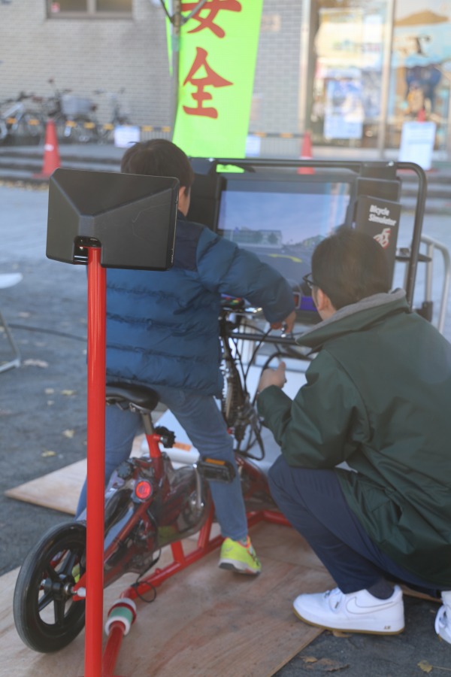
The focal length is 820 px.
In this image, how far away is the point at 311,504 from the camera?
8.77 ft

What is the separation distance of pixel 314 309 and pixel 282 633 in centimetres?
129

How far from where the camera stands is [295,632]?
277 centimetres

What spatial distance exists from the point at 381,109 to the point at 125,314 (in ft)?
42.1

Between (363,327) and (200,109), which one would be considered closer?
(363,327)

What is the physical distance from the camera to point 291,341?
10.3ft

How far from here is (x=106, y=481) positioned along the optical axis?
9.75ft

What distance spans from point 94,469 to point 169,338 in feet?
2.56

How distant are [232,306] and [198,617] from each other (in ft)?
3.59

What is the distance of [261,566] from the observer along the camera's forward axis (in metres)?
3.21

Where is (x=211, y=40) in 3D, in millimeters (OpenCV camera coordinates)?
(-67, -1437, 3982)

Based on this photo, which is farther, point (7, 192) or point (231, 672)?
point (7, 192)

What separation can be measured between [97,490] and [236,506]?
1142mm

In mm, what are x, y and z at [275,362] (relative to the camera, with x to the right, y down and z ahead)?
(300, 147, 4949)

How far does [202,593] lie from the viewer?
2.99 metres

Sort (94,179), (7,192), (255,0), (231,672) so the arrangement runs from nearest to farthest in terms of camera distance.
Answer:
(94,179), (231,672), (255,0), (7,192)

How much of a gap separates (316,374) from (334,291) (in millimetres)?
277

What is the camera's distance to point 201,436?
2959 millimetres

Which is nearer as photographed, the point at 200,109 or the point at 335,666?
the point at 335,666

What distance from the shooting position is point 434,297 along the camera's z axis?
7305 mm

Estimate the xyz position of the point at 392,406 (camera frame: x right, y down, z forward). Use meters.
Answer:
(0.50, 0.20, 2.45)

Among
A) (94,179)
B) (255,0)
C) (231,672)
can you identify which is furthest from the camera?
(255,0)

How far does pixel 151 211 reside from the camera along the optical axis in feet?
6.30
